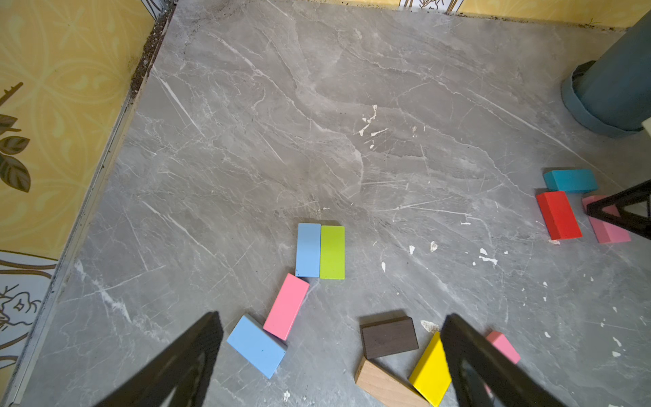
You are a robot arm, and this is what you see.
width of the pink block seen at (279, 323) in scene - 1.1 inches
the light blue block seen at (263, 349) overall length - 2.4 inches
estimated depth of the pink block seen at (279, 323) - 9.9 inches
